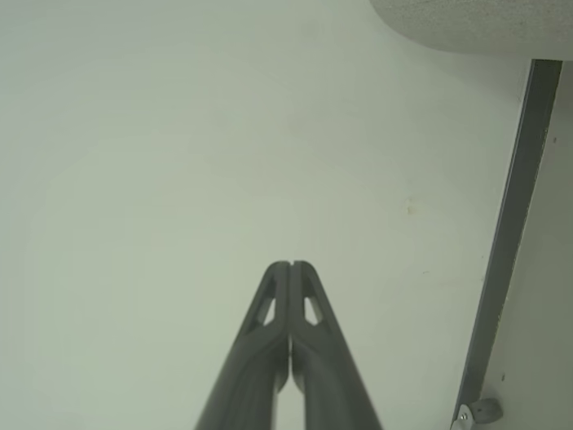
* **depth of point (465, 235) (mm):** 678
* **camera depth of point (284, 182) (mm):** 607
* **point (422, 240) camera range (mm):** 672
* **point (465, 235) to point (72, 72) dist (mm):** 626
* **nearer the camera, point (541, 30) or point (72, 72):** point (541, 30)
* **point (158, 132) depth from viewpoint (mm):** 561
* **range to point (536, 14) (mm):** 222
